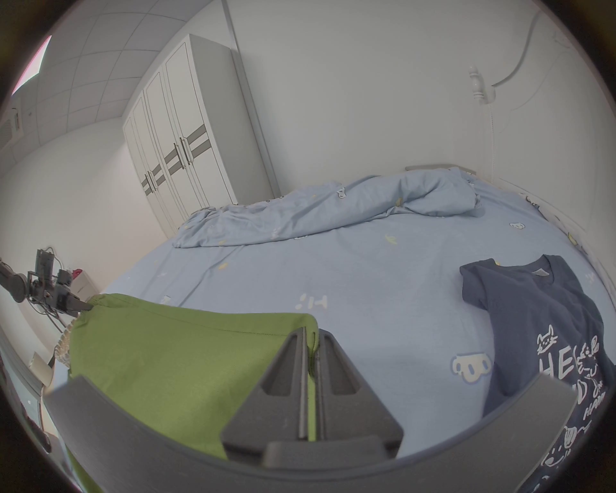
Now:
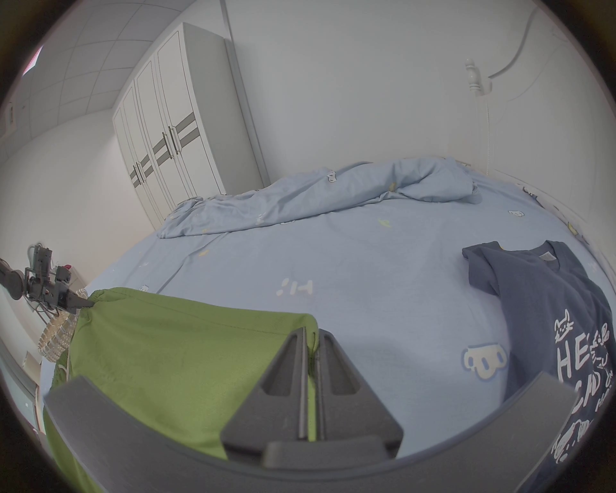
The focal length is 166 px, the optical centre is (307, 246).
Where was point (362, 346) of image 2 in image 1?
[368, 352]
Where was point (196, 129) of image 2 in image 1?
[208, 141]
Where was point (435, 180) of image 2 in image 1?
[439, 195]
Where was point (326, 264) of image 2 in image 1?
[338, 281]
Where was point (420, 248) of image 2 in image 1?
[422, 265]
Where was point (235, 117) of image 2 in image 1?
[245, 129]
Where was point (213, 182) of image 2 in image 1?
[225, 192]
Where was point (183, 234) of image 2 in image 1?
[199, 245]
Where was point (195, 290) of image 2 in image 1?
[219, 302]
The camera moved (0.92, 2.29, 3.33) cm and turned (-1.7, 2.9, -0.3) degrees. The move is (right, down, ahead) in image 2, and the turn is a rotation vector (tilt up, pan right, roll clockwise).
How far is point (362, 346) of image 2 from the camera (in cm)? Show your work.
Match in image 1: (368, 352)
Lens distortion: too large to triangulate
Depth by eye ≈ 13.5 cm
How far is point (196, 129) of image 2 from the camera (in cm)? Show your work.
Match in image 1: (208, 141)
Lens distortion: too large to triangulate
Depth by eye ≈ 84.5 cm
